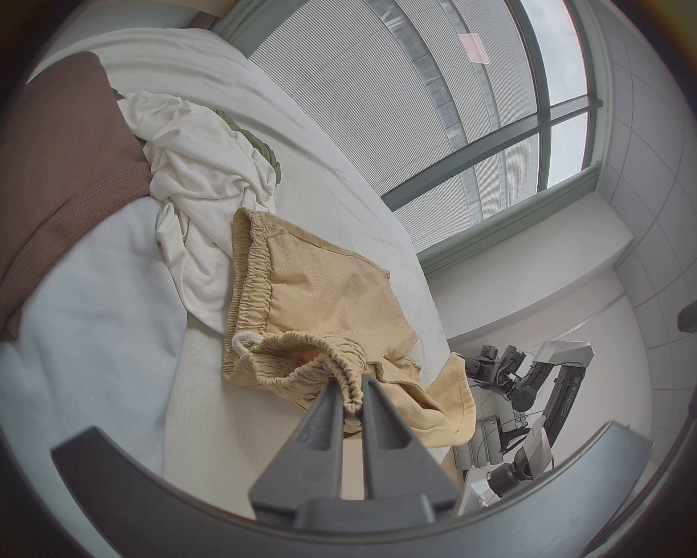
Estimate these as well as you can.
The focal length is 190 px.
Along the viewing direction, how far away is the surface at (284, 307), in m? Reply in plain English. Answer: Looks like 0.178 meters.
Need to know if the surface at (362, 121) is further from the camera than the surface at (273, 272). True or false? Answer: True
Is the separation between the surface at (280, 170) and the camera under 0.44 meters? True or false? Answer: True
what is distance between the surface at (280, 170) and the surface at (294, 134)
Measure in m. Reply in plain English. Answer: approx 0.255 meters
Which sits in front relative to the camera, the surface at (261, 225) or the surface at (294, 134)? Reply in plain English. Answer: The surface at (261, 225).
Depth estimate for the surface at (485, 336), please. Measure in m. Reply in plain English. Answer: 1.976 meters.
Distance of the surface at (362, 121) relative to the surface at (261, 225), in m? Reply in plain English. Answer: approx 1.177 meters
